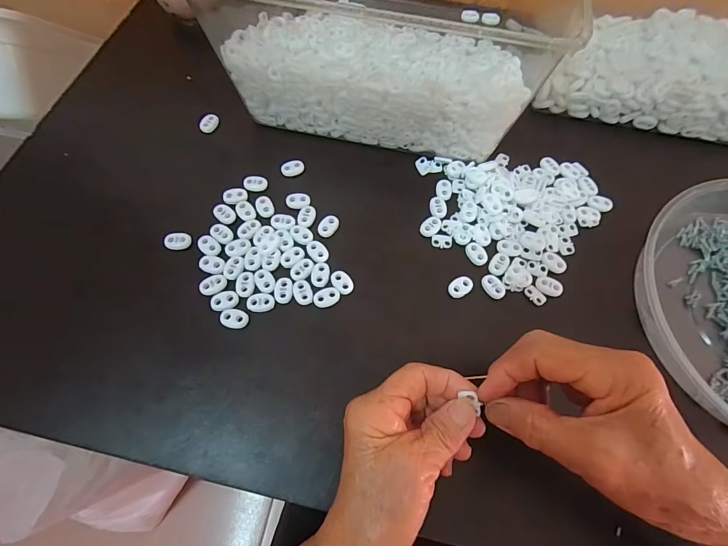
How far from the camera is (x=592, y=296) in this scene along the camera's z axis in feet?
1.01

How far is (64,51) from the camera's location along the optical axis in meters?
0.50

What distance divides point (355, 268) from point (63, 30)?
0.56 m

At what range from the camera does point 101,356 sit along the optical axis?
292 millimetres

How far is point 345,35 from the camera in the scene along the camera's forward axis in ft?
1.26

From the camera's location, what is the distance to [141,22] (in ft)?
1.39

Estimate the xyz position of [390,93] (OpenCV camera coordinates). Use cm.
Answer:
(2.3, -15.2, 30.6)

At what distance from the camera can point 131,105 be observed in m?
0.40

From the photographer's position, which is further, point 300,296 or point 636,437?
point 300,296

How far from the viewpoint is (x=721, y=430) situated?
27.4cm

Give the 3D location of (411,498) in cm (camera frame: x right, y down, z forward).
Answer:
(2.4, 11.3, 18.1)

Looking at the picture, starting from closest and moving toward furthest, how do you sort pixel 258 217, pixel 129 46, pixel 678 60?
pixel 258 217 < pixel 678 60 < pixel 129 46

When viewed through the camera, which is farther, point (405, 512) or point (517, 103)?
point (517, 103)

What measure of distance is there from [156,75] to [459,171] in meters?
0.36

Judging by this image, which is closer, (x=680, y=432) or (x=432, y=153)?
(x=680, y=432)

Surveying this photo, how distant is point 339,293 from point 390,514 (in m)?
0.17

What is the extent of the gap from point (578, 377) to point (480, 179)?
0.22m

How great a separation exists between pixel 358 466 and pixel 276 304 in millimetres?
155

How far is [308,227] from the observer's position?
33.3 centimetres

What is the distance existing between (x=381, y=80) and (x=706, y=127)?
34.5 centimetres

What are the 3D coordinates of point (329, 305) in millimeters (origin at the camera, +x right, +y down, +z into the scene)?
(-29, 27, 304)

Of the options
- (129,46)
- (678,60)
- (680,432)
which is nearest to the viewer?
(680,432)

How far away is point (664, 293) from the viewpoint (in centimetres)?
32.0
